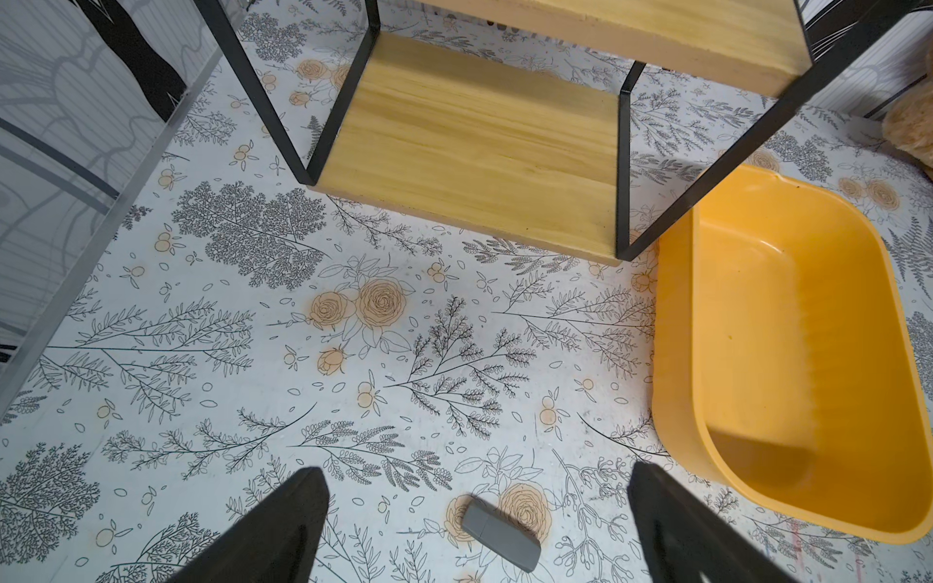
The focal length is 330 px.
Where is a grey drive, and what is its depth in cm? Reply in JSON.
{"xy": [500, 532], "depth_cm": 21.5}
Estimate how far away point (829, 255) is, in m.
0.306
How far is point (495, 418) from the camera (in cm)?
24.6
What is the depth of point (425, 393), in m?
0.246
